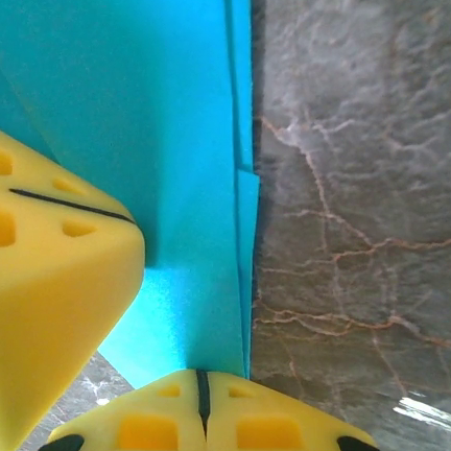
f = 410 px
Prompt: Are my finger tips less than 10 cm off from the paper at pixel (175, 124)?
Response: yes

